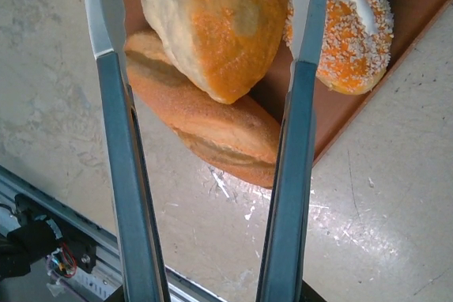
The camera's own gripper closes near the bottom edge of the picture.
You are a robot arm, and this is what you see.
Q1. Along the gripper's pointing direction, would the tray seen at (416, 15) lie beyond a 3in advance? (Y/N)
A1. Y

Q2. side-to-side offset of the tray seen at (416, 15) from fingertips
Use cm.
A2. Right by 13.3cm

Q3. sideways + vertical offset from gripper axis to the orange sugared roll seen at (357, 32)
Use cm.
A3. Right by 8.6cm, up by 7.0cm

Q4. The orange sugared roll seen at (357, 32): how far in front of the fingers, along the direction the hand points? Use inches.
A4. 5.5in

